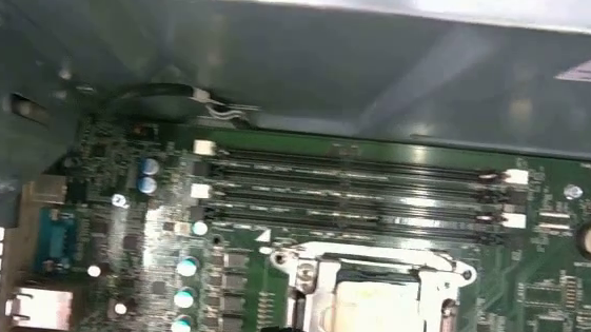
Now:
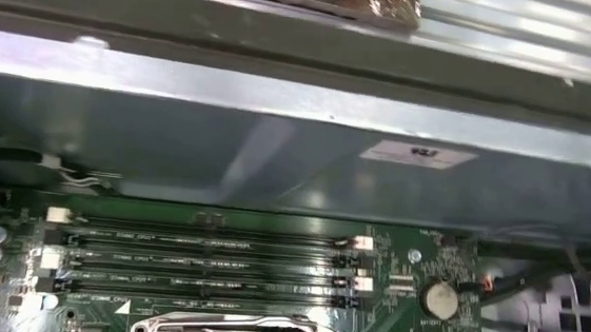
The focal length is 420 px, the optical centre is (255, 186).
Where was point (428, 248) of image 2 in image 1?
[590, 183]
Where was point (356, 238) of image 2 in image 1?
[507, 172]
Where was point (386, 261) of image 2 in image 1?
[537, 197]
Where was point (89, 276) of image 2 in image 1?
[231, 206]
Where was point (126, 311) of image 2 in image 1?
[267, 239]
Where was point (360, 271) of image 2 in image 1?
[508, 207]
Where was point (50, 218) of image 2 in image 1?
[196, 151]
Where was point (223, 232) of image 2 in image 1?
[360, 164]
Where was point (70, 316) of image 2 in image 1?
[216, 242]
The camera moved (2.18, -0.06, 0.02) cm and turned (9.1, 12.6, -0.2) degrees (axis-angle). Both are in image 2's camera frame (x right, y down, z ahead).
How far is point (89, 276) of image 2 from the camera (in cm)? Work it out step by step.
In image 1: (231, 206)
Lens distortion: small
Without the rotation = (231, 206) rotated by (-9.1, -12.6, 0.2) degrees = (134, 276)
Parallax in x = 134 − 89 = 45 px
Pixels from centre = 134 − 255 = -121 px
Depth = (focal length × move right − pixels from centre × move ahead) / parallax = (420 × 2.18 − (-121) × 0.02) / 45 = (915.6 − (-2.42)) / 45 = 918.02 / 45 = 20.4 cm
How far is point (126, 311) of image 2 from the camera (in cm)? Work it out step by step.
In image 1: (267, 239)
Lens distortion: small
Without the rotation = (267, 239) rotated by (-9.1, -12.6, 0.2) degrees = (172, 311)
Parallax in x = 172 − 126 = 46 px
Pixels from centre = 172 − 255 = -83 px
Depth = (focal length × move right − pixels from centre × move ahead) / parallax = (420 × 2.18 − (-83) × 0.02) / 46 = (915.6 − (-1.66)) / 46 = 917.26 / 46 = 19.9 cm
